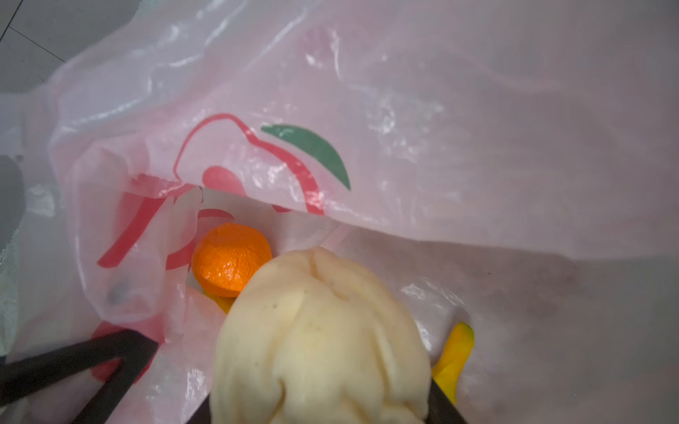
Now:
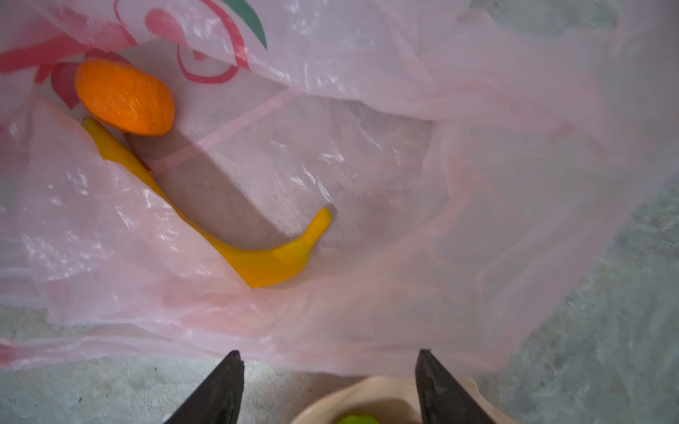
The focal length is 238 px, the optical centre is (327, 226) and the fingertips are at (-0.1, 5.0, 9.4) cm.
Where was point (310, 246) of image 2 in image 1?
[454, 381]
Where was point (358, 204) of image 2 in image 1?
[493, 305]
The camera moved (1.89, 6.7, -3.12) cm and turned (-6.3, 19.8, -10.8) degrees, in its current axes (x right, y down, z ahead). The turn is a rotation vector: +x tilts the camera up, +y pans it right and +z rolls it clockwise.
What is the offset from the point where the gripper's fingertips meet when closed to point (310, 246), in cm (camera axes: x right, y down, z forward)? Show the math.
In image 1: (454, 381)
Lens distortion: small
Without the rotation = (454, 381) rotated by (6.3, -19.8, 10.8) degrees = (334, 345)
Shift in y = 345 - 246 = 99 px
Pixels from centre = 345 - 226 = 119 px
Depth = (focal length · move down - pixels from centre · move ahead) / shift = (238 · 6.7 - 119 · (-3.12)) / 99 = (1594.6 - (-371.28)) / 99 = 1965.88 / 99 = 19.9 cm
Right of the camera ≈ -1.5 cm
Down from the camera ≈ 1.5 cm
From the fingertips = (right, down, depth) - fingertips = (-1.5, 1.5, 19.9) - (-0.1, 5.0, 9.4) = (-1.4, -3.5, 10.5) cm
Between the fingers? no
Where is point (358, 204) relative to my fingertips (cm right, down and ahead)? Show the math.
In image 1: (493, 305)
Lens distortion: small
Without the rotation = (493, 305) rotated by (6.3, -19.8, 10.8) degrees = (377, 285)
Shift in y = 285 - 204 = 81 px
Pixels from centre = 285 - 226 = 59 px
Depth = (focal length · move down - pixels from centre · move ahead) / shift = (238 · 6.7 - 59 · (-3.12)) / 81 = (1594.6 - (-184.08)) / 81 = 1778.68 / 81 = 22.0 cm
Right of the camera = (x - centre x) · depth / focal length = (358 - 327) · 22.0 / 238 = 2.9 cm
Down from the camera = (y - centre y) · depth / focal length = (204 - 226) · 22.0 / 238 = -2.0 cm
From the fingertips = (right, down, depth) - fingertips = (2.9, -2.0, 22.0) - (-0.1, 5.0, 9.4) = (3.0, -7.0, 12.6) cm
Between the fingers? no
